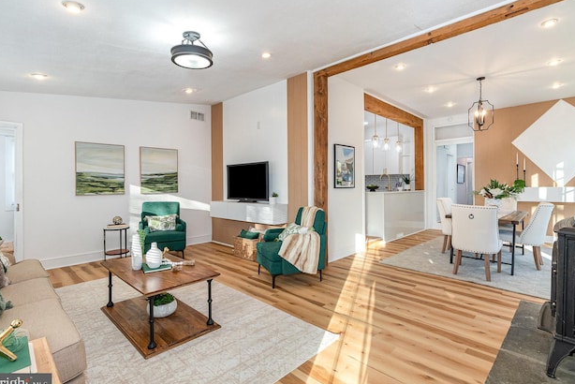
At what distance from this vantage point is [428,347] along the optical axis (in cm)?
226

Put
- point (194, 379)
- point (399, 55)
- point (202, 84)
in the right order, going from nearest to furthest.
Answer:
1. point (194, 379)
2. point (399, 55)
3. point (202, 84)

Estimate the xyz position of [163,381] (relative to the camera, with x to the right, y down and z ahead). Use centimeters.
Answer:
(-80, 122, 188)

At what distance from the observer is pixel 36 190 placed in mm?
4441

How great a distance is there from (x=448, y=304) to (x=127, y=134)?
5.46 m

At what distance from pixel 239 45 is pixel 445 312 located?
3568 mm

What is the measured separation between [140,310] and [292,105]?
11.2 ft

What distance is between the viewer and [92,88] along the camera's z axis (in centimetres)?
446

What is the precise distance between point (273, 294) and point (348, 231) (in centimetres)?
214

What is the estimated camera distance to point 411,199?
7.08m

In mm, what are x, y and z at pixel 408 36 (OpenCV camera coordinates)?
(1366, -1746, 3341)

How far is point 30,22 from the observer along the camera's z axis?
2675 mm

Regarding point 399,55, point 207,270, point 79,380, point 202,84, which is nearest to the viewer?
point 79,380

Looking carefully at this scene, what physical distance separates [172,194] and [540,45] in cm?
607

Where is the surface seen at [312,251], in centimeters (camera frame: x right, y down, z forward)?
(30, 73, 361)

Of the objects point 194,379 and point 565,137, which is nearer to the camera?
point 194,379

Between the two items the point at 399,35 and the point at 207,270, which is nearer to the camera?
the point at 207,270

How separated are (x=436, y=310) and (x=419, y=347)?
0.81 metres

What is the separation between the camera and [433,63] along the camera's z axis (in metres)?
4.20

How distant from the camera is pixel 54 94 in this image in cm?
458

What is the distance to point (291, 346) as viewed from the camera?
7.50ft

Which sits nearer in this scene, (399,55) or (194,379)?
(194,379)

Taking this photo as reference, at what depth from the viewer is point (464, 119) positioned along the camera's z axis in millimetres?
7267
